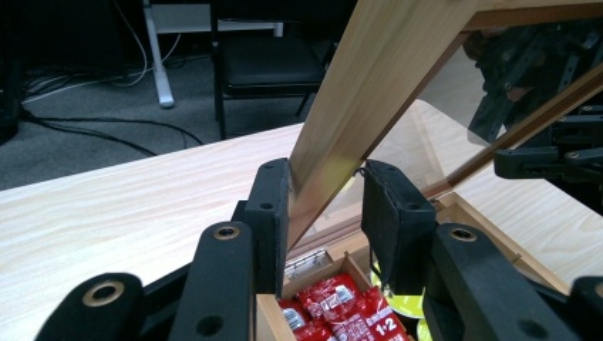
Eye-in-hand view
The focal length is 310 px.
Q1. How far into the scene is the surface at (74,26), counting from the camera? Reply in plain English.
A1. Maybe 1.39 m.

Q2. What margin of depth does the surface at (130,70) have over the surface at (64,151)? Reply in plain English.
A2. 0.52 m.

Q3. Estimate how far from the lens the surface at (231,101) is. Reply in plain English.
A3. 1.74 m from the camera.

Q4. How far back from the lens is the surface at (6,206)? Reply in plain English.
A4. Close to 0.33 m.

Q5. I'd like to know the distance between the surface at (6,206) and the surface at (231,101). Reply in plain English.
A5. 1.47 m

